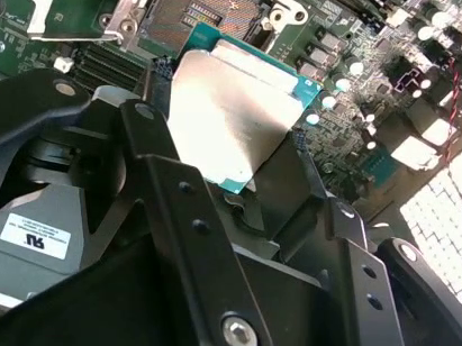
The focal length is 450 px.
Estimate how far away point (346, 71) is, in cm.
26.7
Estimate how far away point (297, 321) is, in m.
0.080
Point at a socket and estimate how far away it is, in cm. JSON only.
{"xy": [206, 1], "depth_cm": 24.4}
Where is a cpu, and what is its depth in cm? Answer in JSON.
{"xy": [228, 121], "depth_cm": 14.8}
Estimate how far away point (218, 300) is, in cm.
6.5
